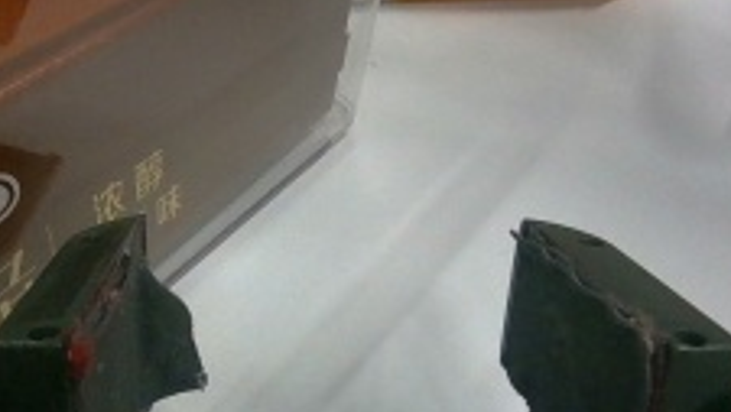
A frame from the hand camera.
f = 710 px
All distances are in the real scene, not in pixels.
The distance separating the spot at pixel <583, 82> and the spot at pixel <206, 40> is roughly 13.1cm.
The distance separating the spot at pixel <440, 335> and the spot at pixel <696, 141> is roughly 10.2cm.
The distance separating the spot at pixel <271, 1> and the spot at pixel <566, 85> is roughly 11.0cm.
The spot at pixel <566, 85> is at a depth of 20.7cm.
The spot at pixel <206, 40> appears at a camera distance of 11.2cm.
